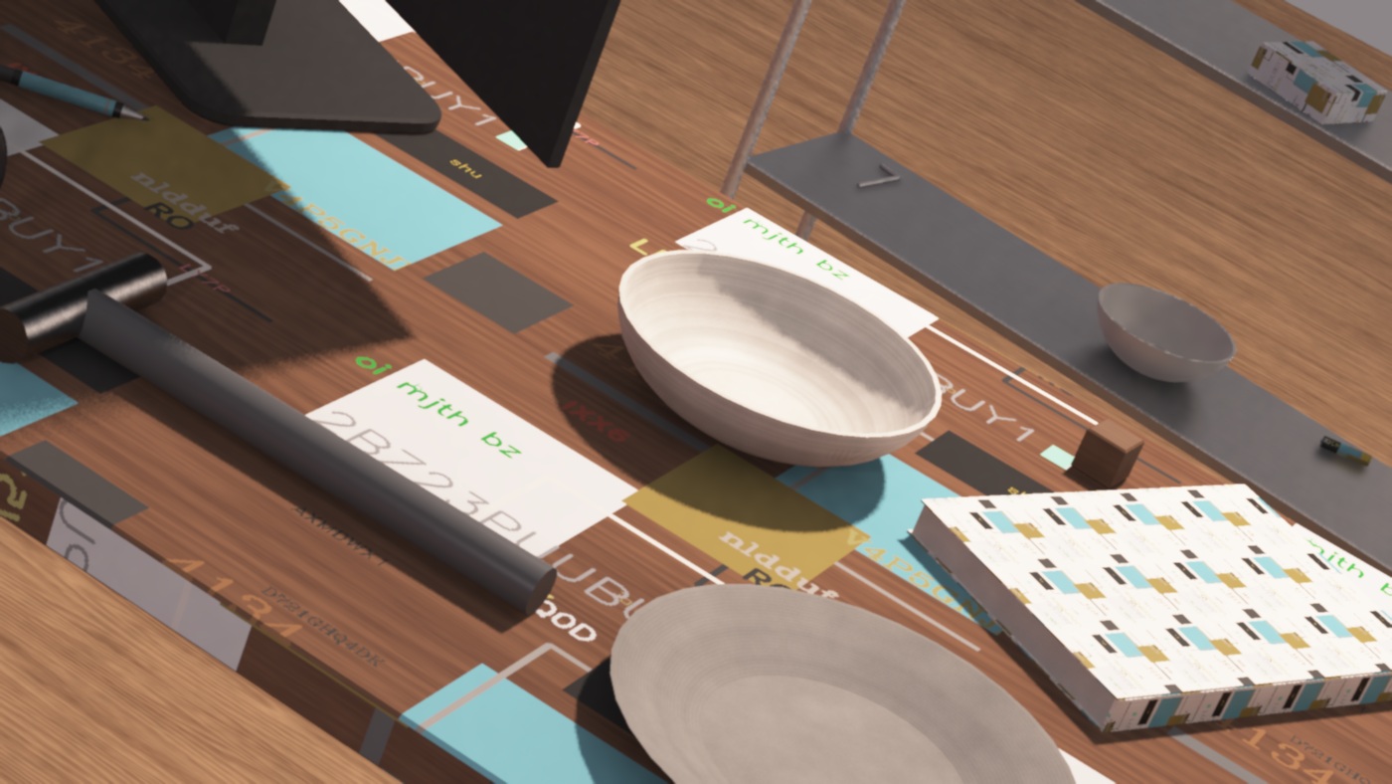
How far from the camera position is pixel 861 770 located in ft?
4.817

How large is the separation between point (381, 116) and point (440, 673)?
538mm

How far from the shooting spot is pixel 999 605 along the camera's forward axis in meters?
1.638

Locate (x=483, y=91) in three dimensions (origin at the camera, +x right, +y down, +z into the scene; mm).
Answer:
(-113, -160, 1735)

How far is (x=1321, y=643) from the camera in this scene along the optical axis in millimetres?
1696

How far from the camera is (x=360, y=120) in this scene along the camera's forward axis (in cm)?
187.0

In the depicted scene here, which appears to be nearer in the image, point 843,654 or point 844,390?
point 843,654

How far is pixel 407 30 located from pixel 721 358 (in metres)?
0.380

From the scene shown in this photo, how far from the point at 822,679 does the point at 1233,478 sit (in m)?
1.249

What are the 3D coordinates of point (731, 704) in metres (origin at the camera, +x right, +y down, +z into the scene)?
(0.016, 0.141, 1.478)

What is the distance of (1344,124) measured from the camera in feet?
8.645

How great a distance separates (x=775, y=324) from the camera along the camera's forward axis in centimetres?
179.6

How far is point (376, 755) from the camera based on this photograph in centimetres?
139.9

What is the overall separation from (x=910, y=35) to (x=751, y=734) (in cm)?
376.9

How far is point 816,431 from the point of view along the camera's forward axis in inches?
64.71

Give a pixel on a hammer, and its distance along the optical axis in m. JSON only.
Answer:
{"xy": [263, 421], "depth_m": 1.519}

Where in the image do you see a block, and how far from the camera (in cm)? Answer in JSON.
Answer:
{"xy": [1108, 453], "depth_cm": 180.7}

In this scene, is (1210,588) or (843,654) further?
(1210,588)

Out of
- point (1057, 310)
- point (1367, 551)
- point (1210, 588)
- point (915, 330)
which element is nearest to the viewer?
point (1210, 588)
